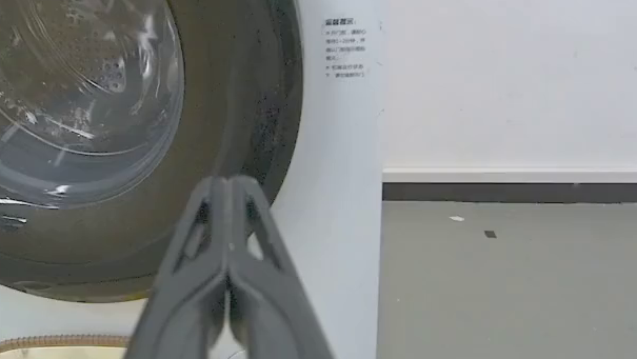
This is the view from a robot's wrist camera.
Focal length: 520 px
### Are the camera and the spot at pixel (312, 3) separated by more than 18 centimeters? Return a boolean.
True

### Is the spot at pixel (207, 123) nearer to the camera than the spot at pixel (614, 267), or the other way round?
The spot at pixel (207, 123).

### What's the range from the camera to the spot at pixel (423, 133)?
Around 100.4 centimeters.

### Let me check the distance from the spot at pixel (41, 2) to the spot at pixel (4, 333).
Around 42.5 centimeters.

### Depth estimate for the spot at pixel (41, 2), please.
Around 43.5 centimeters.

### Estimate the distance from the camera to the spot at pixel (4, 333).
Around 60.1 centimeters.

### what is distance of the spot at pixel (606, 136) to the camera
Around 98.9 centimeters.

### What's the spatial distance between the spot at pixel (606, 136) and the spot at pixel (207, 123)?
Around 81.8 centimeters.

